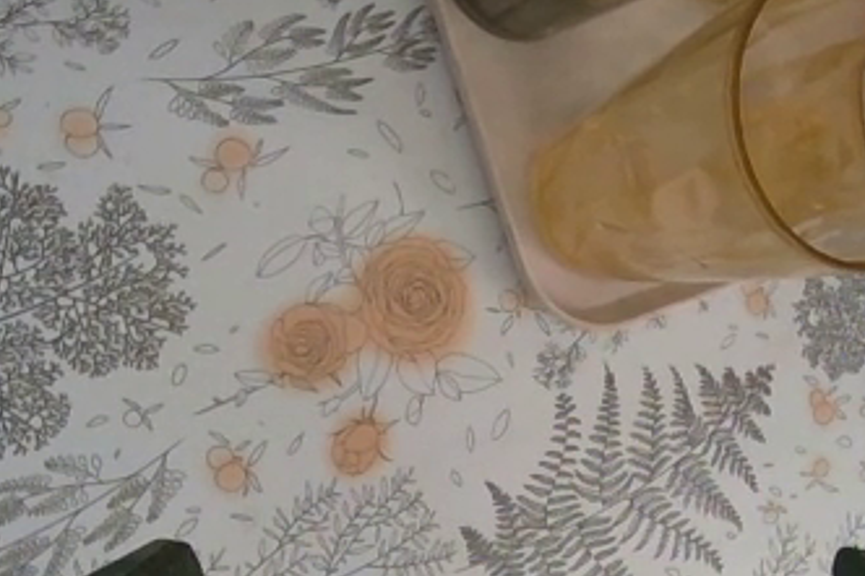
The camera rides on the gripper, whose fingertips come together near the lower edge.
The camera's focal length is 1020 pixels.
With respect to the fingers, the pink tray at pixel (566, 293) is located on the right.
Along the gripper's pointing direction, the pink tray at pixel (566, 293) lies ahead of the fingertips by 21.0 cm.
